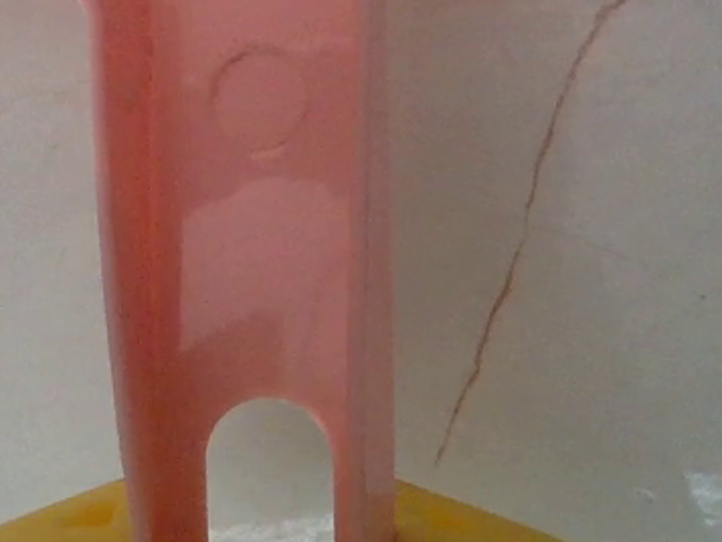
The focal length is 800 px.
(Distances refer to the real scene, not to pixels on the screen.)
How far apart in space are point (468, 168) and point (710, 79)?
30 millimetres

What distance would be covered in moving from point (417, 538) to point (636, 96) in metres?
0.059

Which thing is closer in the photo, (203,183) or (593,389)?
(203,183)

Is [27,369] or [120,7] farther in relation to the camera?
[27,369]

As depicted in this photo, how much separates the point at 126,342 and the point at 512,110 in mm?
57

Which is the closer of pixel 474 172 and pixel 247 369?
pixel 247 369

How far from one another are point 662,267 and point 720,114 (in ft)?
0.064

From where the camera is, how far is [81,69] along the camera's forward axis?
0.106m

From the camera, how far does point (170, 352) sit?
0.075 metres

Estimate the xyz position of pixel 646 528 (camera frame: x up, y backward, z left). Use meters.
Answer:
(-0.034, -0.111, -0.037)

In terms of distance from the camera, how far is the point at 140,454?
0.072m

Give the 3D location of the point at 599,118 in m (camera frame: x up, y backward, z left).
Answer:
(0.019, -0.101, -0.029)

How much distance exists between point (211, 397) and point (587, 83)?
6.0 cm

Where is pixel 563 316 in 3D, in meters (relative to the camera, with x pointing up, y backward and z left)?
(-0.006, -0.106, -0.026)

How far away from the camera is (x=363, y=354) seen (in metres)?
0.072

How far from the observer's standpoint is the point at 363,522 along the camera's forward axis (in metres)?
0.071

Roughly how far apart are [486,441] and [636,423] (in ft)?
0.062

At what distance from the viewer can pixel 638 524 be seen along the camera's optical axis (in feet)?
0.365

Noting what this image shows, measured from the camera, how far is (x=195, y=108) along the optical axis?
0.239 ft

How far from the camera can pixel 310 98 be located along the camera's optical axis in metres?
0.072

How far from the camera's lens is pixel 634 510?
0.111 m
